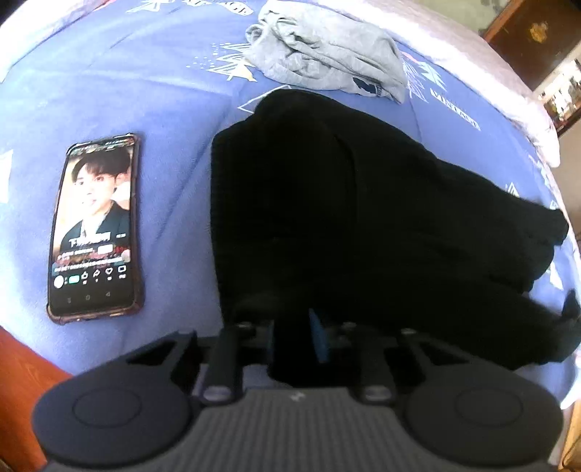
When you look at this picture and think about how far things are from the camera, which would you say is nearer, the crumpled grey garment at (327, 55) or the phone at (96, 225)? the phone
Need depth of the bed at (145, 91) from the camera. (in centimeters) 23.4cm
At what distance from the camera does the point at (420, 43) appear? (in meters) 0.570m
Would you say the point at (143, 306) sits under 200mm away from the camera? yes
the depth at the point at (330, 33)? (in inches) 11.8in
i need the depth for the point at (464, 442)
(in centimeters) 3.7cm
